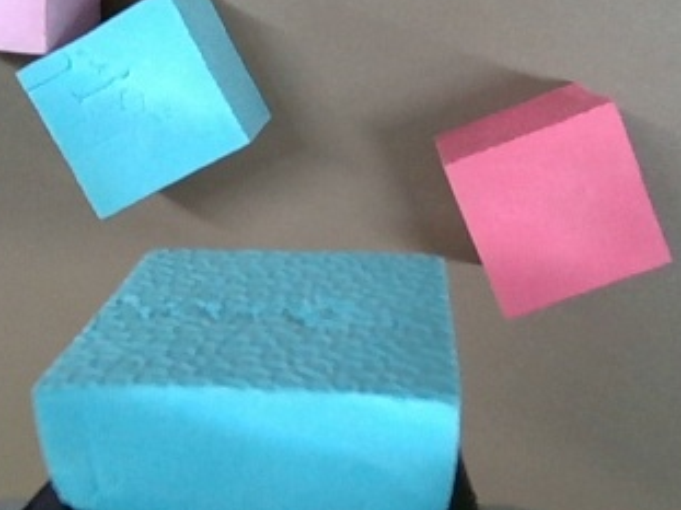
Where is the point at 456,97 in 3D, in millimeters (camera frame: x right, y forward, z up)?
(46, 333, 63)

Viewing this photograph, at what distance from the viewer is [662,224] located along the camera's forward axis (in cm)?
34.3

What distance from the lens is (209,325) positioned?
0.14m

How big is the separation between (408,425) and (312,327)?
0.085 ft

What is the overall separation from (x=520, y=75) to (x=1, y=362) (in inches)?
10.16

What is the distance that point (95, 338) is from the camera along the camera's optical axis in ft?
0.44

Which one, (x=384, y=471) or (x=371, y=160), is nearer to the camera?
(x=384, y=471)

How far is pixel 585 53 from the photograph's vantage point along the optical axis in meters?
0.32

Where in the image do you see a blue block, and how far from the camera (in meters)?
(257, 456), 0.121 meters

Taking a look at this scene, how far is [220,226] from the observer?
1.171 ft

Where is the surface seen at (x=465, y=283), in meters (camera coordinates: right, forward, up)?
(0.052, 0.357, -0.011)

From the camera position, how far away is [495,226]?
28.7 cm

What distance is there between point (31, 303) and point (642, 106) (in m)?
0.27

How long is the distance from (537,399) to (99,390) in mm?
279

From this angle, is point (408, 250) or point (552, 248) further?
point (408, 250)

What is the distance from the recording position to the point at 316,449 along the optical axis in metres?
0.12

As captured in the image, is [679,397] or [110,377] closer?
[110,377]

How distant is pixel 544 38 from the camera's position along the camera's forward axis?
32.4 centimetres
